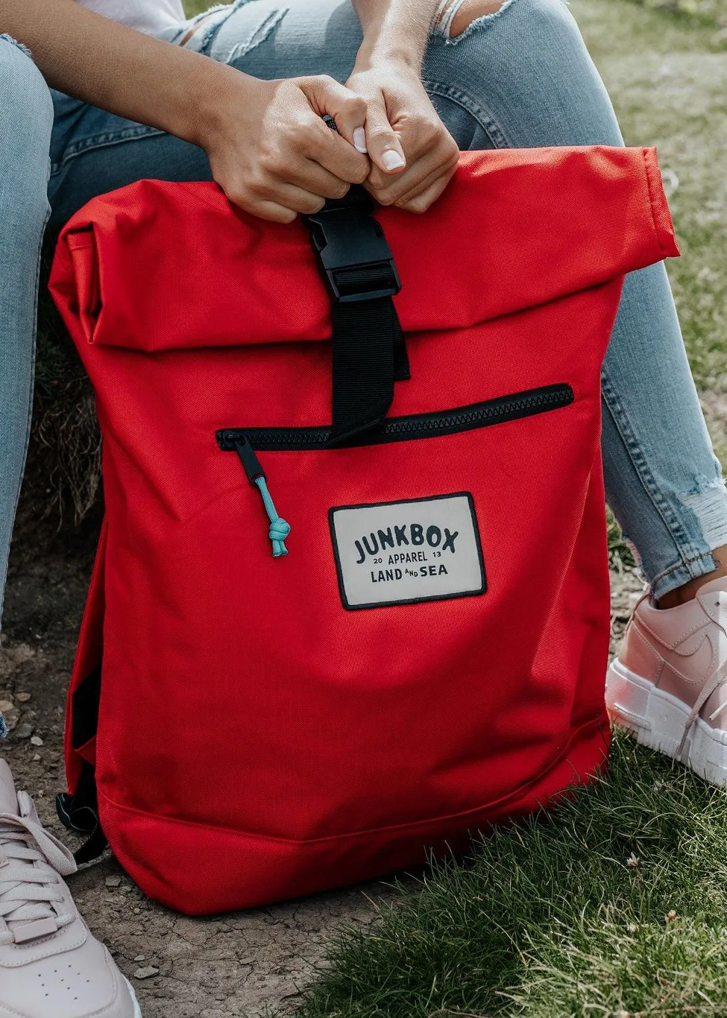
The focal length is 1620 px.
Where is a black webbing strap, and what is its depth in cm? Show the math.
Pixel: (360, 313)
Endpoints: (351, 187), (368, 429)
Span in pixels = √((368 - 351)² + (429 - 187)²) = 243 px
True span ≈ 14.8 cm
Distance from the camera = focal length · true span / span in pixels = 1620 · 14.8 / 243 = 98.7 cm
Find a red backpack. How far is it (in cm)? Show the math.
Pixel: (375, 532)
Endpoints: (234, 905), (467, 154)
Span in pixels = √((467 - 234)² + (905 - 154)²) = 786 px
True span ≈ 48.5 cm
Distance from the camera = focal length · true span / span in pixels = 1620 · 48.5 / 786 = 100.0 cm
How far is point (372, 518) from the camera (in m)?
1.000
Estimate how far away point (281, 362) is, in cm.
99.8
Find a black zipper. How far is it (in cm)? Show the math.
Pixel: (406, 424)
Endpoints: (220, 448), (571, 399)
Span in pixels = √((571 - 220)² + (448 - 399)²) = 354 px
True span ≈ 22.0 cm
Distance from the camera = focal length · true span / span in pixels = 1620 · 22.0 / 354 = 100.7 cm
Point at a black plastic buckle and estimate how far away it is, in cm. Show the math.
Pixel: (353, 250)
Endpoints: (335, 200), (371, 299)
Span in pixels = √((371 - 335)² + (299 - 200)²) = 105 px
True span ≈ 6.5 cm
Distance from the camera = focal length · true span / span in pixels = 1620 · 6.5 / 105 = 100.3 cm
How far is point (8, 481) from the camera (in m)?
0.975
